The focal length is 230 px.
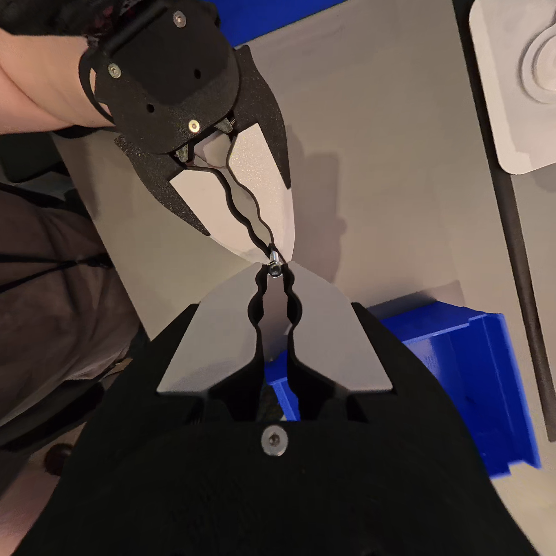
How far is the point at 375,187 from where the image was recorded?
1.103 feet

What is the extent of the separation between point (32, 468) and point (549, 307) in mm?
1126

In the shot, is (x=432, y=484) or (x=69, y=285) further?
(x=69, y=285)

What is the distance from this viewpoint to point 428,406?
60mm

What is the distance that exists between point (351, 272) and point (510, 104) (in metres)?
0.292

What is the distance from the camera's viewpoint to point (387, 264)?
0.355m

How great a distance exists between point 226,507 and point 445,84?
0.458 metres

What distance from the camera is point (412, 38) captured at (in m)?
0.300

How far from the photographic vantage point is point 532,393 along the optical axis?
14.79 inches

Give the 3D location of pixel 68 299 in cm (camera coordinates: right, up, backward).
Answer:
(-35.4, -3.7, -39.5)

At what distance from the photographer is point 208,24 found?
4.39 inches

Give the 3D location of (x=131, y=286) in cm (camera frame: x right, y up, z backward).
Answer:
(-24.4, -1.4, -38.9)

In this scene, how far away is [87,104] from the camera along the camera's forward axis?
9.56 inches

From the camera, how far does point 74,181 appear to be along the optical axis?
0.363 meters

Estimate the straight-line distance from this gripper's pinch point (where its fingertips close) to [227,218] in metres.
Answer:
0.047

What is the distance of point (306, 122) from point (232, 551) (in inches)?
15.47

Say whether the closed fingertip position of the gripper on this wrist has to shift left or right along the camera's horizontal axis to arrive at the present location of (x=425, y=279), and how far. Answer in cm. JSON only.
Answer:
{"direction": "right", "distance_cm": 22.6}

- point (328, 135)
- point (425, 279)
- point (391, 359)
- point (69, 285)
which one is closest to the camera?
point (391, 359)

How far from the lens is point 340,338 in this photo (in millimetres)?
80

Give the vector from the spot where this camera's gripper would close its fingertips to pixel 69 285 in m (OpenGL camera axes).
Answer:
(-0.352, -0.019, -0.251)

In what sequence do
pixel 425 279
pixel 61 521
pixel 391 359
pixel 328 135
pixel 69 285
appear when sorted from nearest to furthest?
pixel 61 521 → pixel 391 359 → pixel 328 135 → pixel 425 279 → pixel 69 285

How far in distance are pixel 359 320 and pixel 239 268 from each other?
0.301m

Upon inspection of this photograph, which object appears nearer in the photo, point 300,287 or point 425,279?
point 300,287

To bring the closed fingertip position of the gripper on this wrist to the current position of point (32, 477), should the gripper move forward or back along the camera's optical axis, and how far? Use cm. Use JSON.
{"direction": "forward", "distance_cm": 36.5}

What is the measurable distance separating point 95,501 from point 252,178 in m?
0.146

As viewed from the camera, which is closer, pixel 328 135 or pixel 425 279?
pixel 328 135

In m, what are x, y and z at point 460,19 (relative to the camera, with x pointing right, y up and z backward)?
(0.230, 0.325, -0.293)
